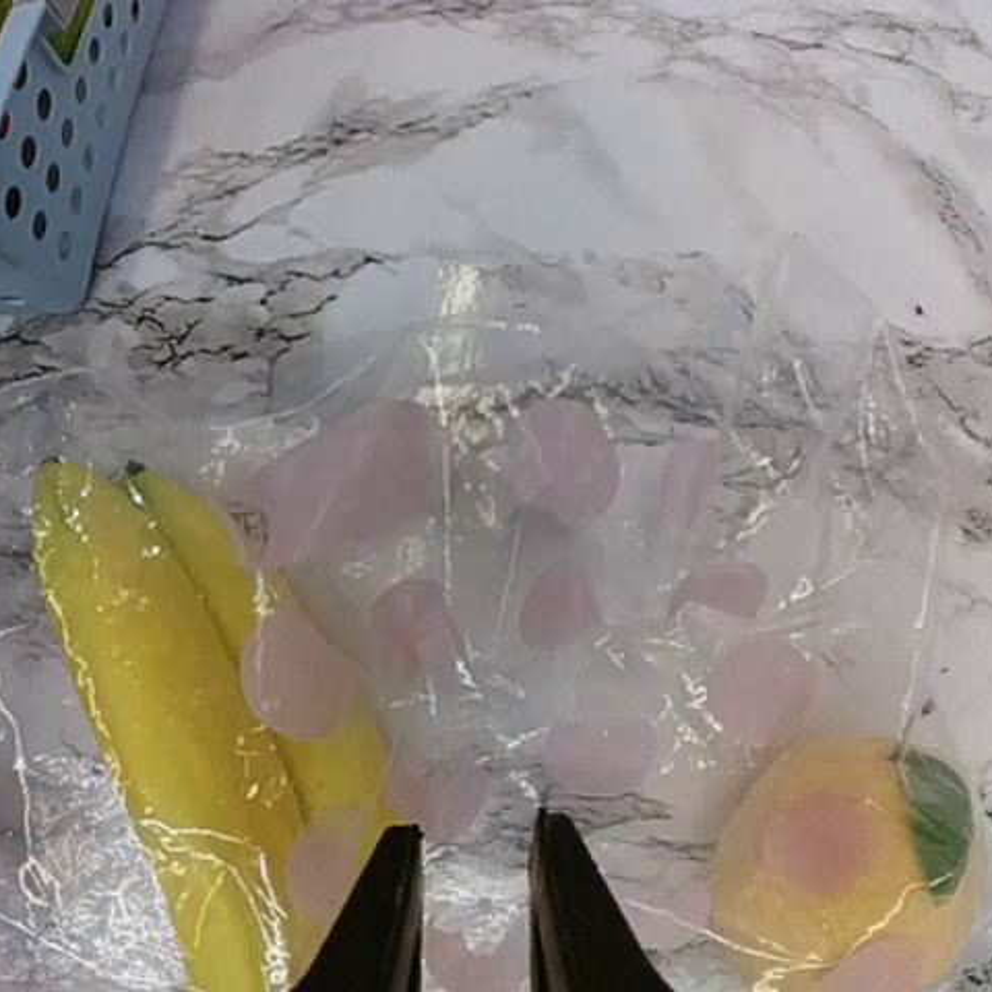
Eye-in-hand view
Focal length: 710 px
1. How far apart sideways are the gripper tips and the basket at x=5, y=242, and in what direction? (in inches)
4.5 in left.
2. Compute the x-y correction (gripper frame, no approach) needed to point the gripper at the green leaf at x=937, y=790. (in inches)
4.2 in right, 1.2 in down.
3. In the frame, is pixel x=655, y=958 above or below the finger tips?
Below.
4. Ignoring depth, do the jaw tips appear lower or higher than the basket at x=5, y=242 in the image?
Lower.
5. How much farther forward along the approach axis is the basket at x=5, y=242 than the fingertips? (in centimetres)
9.6 cm.
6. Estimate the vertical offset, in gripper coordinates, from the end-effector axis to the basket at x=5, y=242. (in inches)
3.1 in up.
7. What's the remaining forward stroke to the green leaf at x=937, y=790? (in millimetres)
22 mm.
